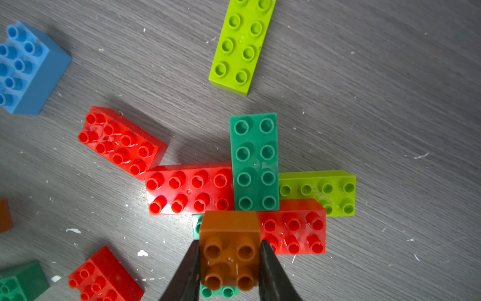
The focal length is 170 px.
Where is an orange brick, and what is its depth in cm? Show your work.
Location: (229, 250)
Edge pixels: (200, 251), (259, 251)
Apparent span = 259 − 200 = 59 px
Physical span ≈ 2.8 cm
Depth = focal length × physical span ÷ apparent span = 170 × 2.8 ÷ 59 = 8.1 cm
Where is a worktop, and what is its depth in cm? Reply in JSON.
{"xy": [390, 78], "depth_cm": 13.8}
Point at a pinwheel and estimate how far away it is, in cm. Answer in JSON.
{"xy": [256, 161], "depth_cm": 11.6}
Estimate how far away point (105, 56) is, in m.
0.152
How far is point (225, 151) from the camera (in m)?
0.155
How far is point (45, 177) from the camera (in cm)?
17.1
